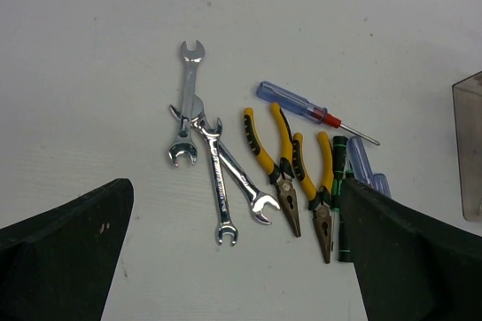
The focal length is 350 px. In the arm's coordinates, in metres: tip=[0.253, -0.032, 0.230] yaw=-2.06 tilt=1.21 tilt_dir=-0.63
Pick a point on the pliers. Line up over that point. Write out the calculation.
Pliers: pixel (280, 176)
Spot straight below the gripper: (167, 226)
Offset right in the image ≈ 0.126 m
Offset up in the image ≈ 0.060 m
Image right, in the arm's axes = (cos(yaw), sin(yaw)) = (cos(-2.06), sin(-2.06)) = (-0.470, -0.883)
Image up, in the arm's axes = (-sin(yaw), cos(yaw)) = (0.883, -0.470)
Move = offset right × image right + offset up × image up = 0.126 × (-0.470, -0.883) + 0.060 × (0.883, -0.470) = (-0.006, -0.139) m
New position = tip + move = (0.253, -0.032) + (-0.006, -0.139) = (0.247, -0.171) m
Distance to move = √((-0.006)² + (-0.139)²) = 0.139 m
Lined up before the move (within 0.02 m)? 0.139 ≥ 0.02, so no
